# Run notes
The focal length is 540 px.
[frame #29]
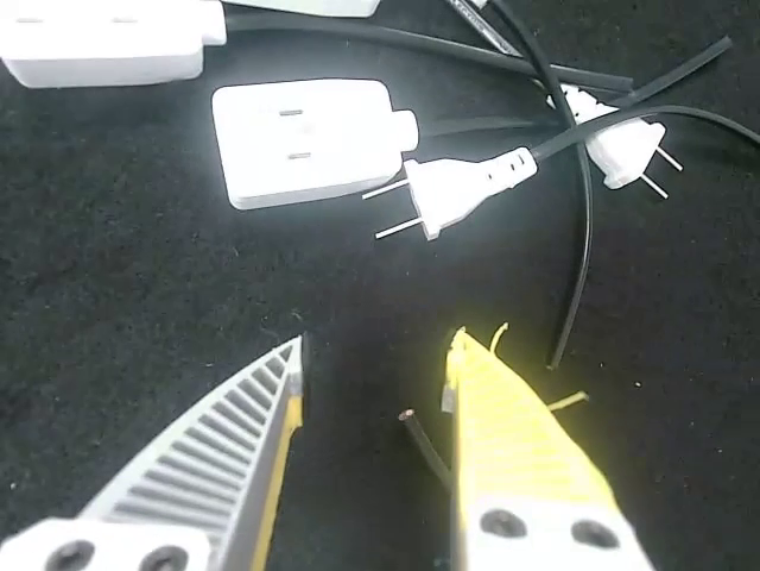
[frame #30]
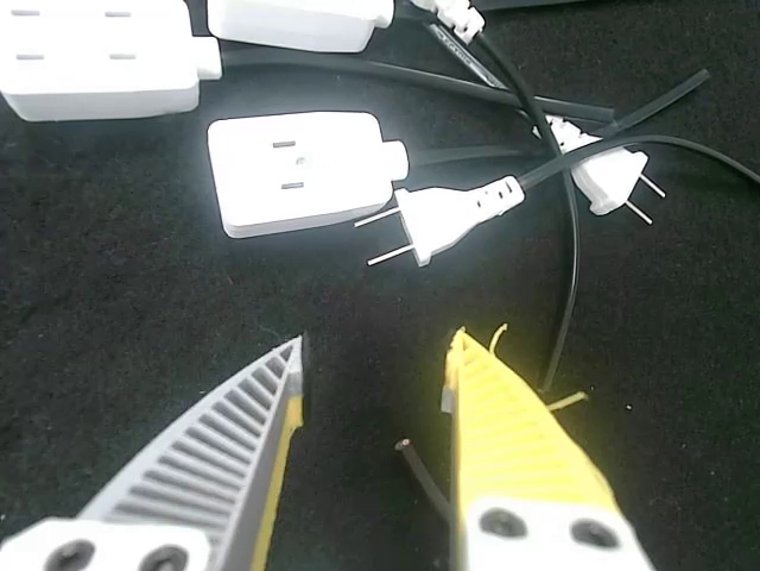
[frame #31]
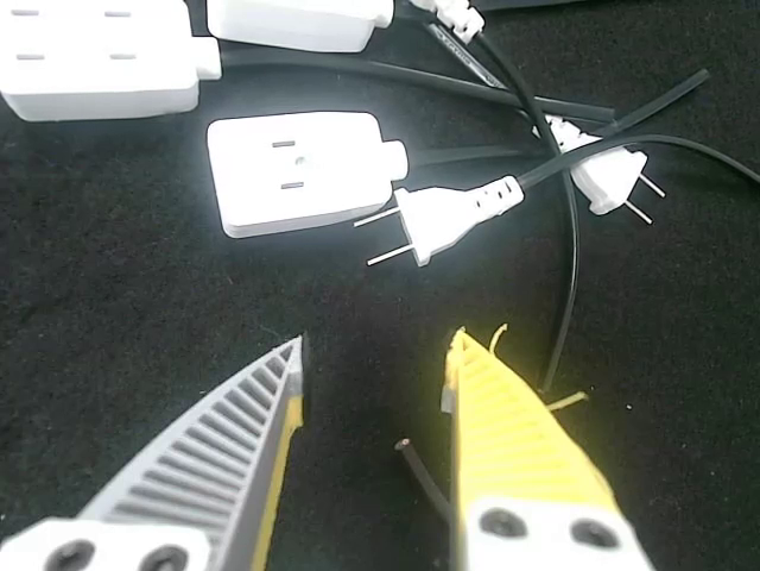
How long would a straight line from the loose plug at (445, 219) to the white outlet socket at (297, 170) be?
Straight line: 4.7 centimetres.

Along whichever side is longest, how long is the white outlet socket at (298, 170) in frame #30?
That's around 5.6 centimetres.

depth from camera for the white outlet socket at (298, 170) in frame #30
Depth: 15.0 centimetres.

